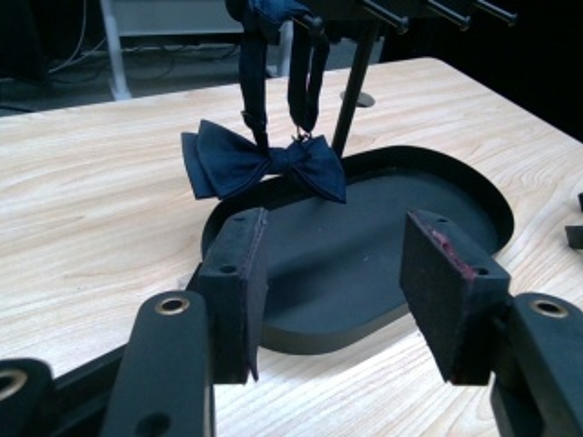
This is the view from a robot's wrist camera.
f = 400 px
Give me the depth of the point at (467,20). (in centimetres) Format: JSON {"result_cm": 25.8}
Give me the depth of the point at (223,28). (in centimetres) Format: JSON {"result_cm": 166.9}
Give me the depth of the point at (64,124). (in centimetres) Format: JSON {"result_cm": 41.5}
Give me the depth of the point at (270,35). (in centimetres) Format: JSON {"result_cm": 19.5}
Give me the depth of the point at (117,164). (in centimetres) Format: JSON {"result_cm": 38.3}
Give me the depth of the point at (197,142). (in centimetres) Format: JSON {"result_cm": 23.9}
